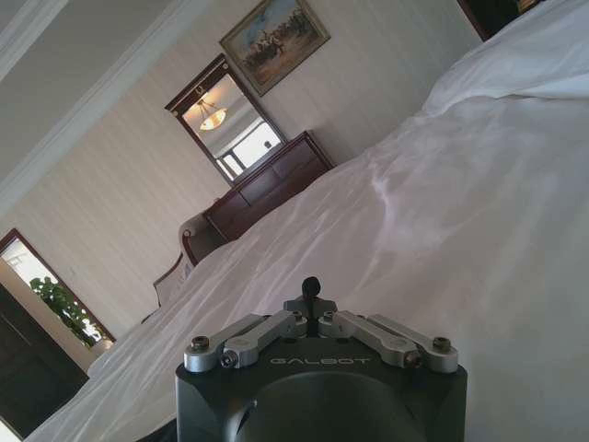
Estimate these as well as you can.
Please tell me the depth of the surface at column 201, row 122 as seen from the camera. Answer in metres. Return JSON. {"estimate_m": 3.39}
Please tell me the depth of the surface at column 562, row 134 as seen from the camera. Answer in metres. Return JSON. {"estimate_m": 0.30}
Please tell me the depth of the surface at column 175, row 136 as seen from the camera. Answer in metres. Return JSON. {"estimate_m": 3.48}
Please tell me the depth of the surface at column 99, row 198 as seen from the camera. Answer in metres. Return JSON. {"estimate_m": 3.74}
